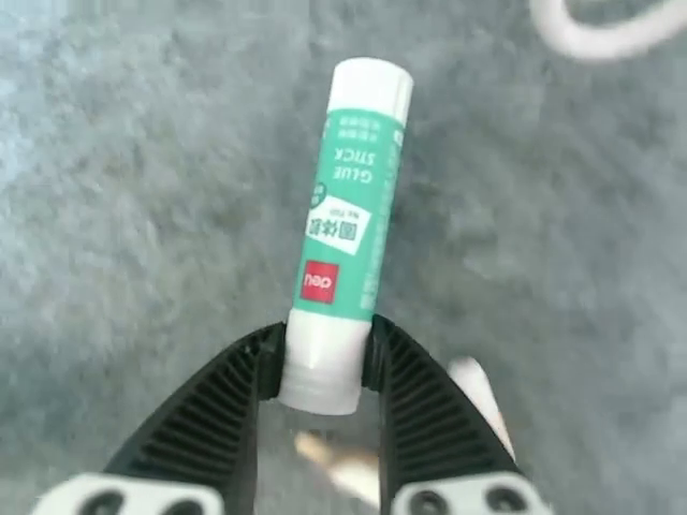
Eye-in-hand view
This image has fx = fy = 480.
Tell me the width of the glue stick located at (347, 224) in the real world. 2.1 cm
